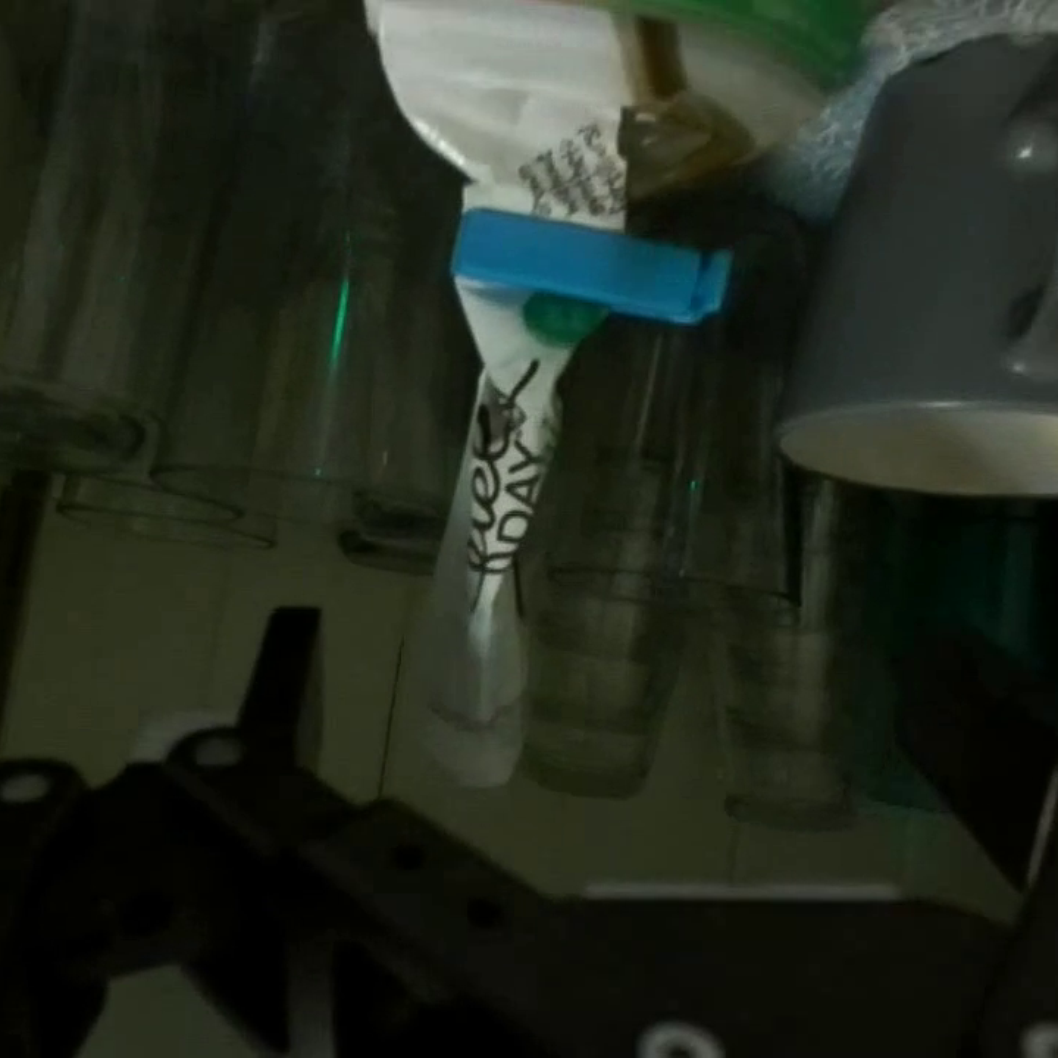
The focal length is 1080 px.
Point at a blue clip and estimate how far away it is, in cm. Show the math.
Position in the image: (654, 281)
Edges: (457, 244), (725, 291)
Size in the image = sqrt((725 - 457)^2 + (291 - 244)^2) = 272 px
Real size: about 5.5 cm
Distance = focal length * real size / size in the image = 1080 * 5.5 / 272 = 21.8 cm
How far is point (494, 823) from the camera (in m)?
0.492
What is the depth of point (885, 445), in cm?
27.6
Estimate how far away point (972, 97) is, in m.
0.259
